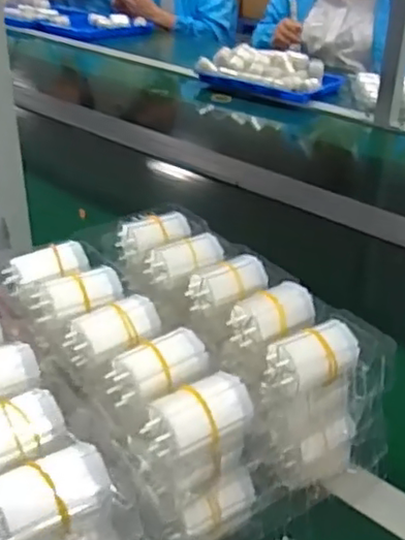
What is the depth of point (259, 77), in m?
1.49
